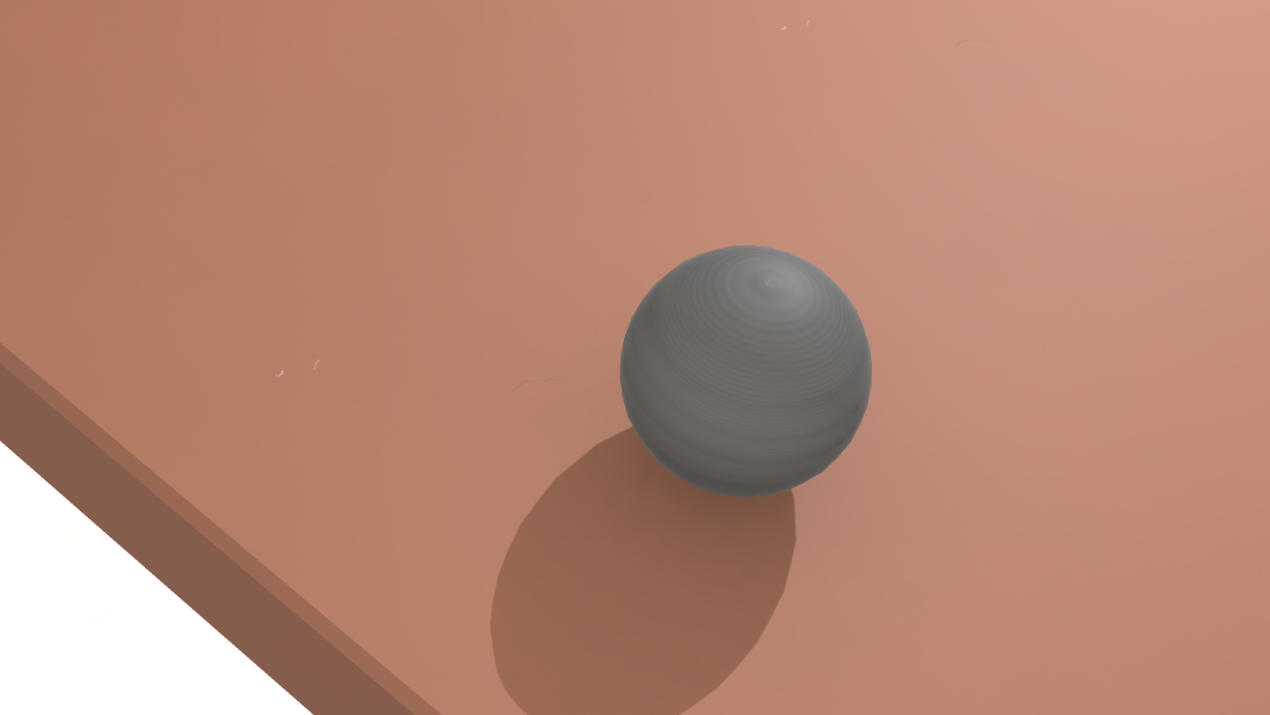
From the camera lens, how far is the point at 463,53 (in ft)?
1.220

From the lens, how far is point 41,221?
12.57 inches

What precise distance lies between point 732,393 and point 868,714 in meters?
0.056

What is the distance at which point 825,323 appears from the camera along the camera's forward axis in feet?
0.900

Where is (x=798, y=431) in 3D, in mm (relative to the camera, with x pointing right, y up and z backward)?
(26, -12, -272)

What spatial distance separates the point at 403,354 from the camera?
31.0 centimetres

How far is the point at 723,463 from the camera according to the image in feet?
0.904

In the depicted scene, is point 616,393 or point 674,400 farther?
point 616,393

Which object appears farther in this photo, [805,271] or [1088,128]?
[1088,128]

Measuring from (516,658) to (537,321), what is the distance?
0.243ft

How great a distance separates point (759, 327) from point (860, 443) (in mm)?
51

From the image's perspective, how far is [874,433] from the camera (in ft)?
1.031

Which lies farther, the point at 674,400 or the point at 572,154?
the point at 572,154

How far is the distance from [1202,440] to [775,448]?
0.330ft

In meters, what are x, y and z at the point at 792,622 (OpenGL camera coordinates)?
(0.026, -0.044, -0.283)

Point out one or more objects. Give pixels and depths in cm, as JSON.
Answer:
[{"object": "ball", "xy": [746, 371], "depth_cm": 26.9}]

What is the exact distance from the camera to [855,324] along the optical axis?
0.923ft

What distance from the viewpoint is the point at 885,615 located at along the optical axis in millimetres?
287
